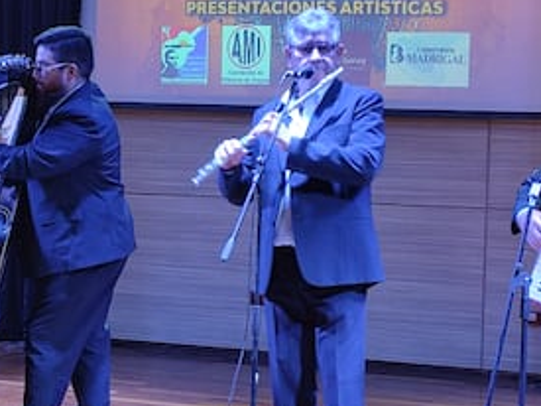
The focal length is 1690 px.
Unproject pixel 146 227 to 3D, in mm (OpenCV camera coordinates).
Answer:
(-703, 140, 9625)

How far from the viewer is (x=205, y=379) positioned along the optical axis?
8670 mm

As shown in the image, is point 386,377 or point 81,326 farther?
point 386,377

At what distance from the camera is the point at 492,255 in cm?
900

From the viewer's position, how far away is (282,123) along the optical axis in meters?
5.11

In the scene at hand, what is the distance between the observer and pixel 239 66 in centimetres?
931

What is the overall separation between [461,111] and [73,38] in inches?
139

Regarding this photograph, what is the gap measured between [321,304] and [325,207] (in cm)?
32

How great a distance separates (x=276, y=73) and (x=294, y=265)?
3.89m

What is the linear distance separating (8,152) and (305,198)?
3.35 ft

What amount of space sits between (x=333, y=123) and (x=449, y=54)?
369 cm

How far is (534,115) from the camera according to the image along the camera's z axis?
348 inches

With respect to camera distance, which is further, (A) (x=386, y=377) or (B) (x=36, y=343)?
(A) (x=386, y=377)

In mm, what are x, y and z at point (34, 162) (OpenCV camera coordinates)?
(-782, -134, 5588)

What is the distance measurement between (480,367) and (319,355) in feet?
12.3

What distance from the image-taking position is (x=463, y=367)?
357 inches

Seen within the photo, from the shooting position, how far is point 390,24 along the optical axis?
356 inches

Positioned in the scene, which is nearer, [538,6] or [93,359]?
[93,359]

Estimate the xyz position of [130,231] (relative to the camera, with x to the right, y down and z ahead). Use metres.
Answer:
(-0.49, 0.10, 6.00)

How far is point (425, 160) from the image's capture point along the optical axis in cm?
908

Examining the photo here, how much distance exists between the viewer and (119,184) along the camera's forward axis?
5.94m
